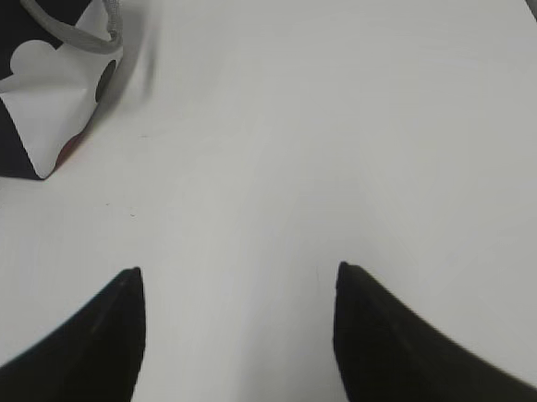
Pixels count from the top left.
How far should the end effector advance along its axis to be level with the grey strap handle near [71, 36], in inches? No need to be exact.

11in

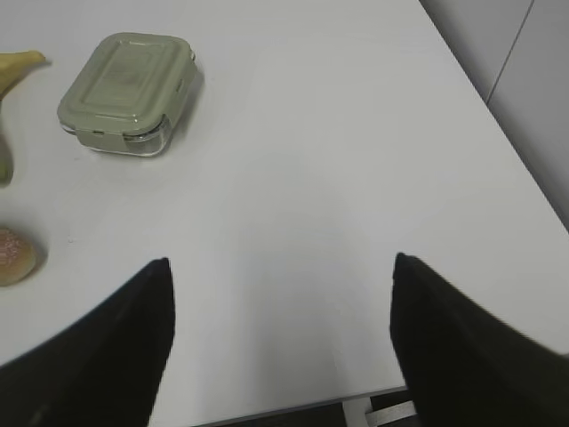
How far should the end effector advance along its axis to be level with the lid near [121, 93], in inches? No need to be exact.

12in

